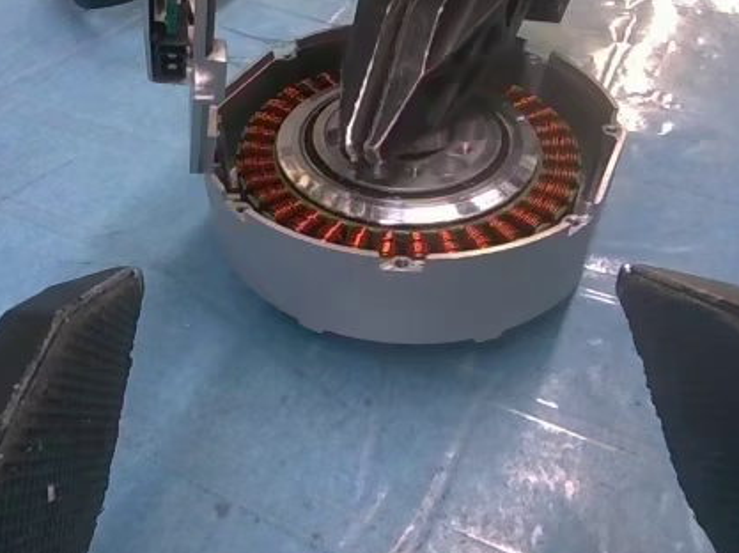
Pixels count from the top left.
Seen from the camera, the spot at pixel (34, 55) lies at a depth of 24.7 centimetres.
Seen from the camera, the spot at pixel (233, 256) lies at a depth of 14.7 centimetres.
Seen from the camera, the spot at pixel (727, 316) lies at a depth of 8.2 centimetres.
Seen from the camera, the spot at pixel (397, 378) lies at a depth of 14.9 centimetres.
